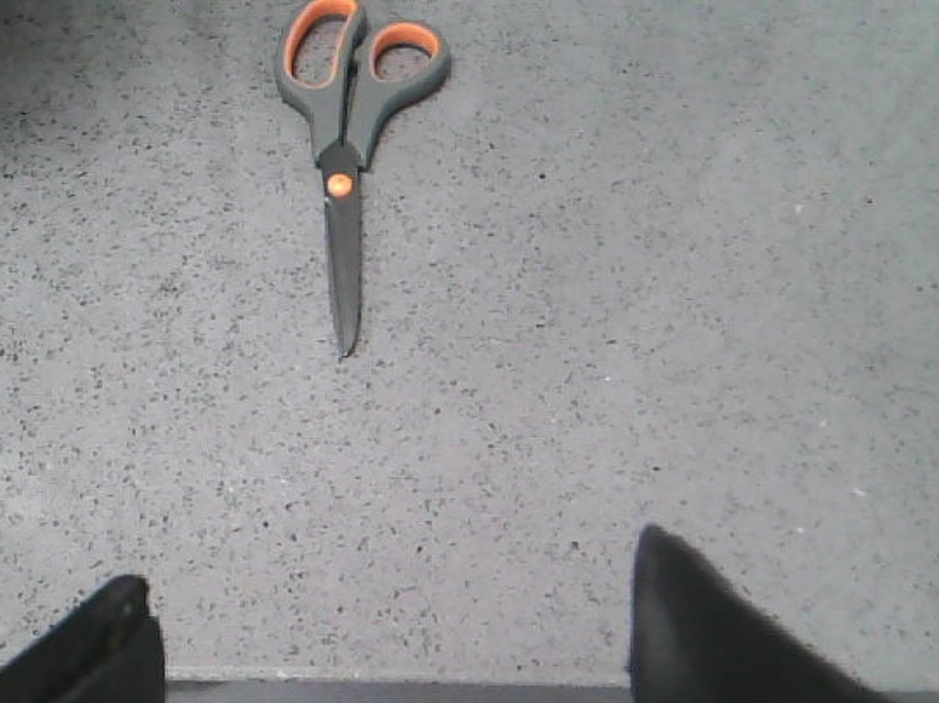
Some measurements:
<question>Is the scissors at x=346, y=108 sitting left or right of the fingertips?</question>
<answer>Left for the scissors at x=346, y=108.</answer>
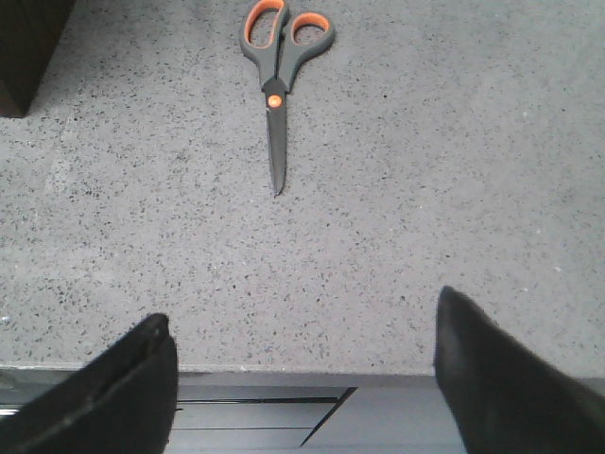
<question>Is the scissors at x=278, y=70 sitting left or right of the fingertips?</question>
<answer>Left for the scissors at x=278, y=70.</answer>
